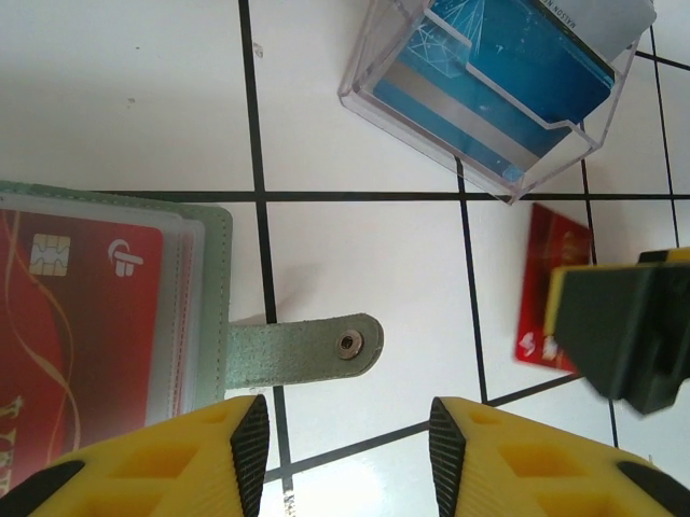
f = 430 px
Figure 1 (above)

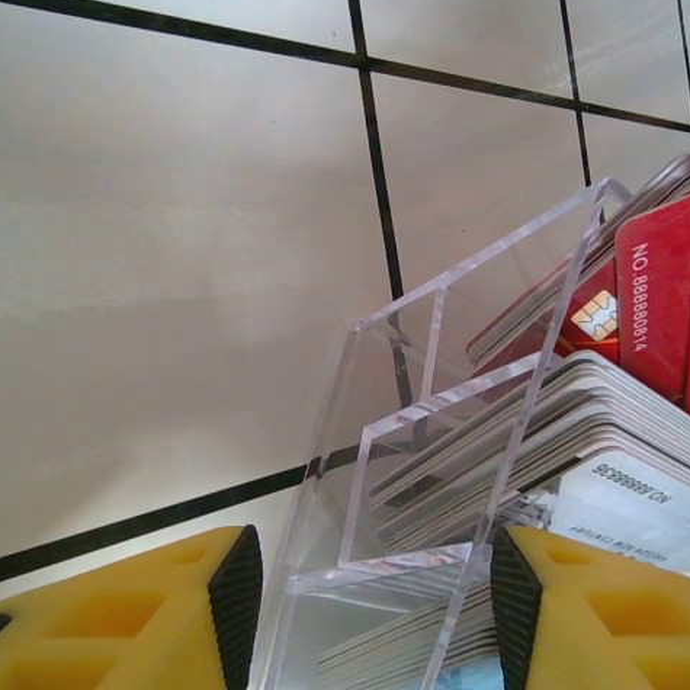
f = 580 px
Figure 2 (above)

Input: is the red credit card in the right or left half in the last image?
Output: right
